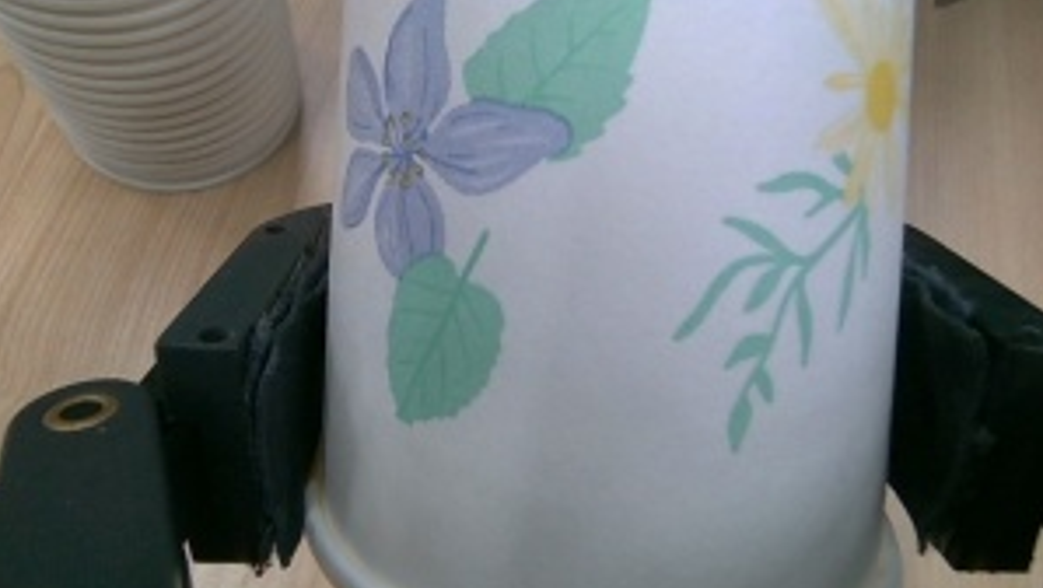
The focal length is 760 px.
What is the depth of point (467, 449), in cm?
6.8
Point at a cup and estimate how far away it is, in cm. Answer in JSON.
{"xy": [600, 264], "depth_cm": 6.2}
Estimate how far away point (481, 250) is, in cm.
6.5
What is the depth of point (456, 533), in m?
0.069
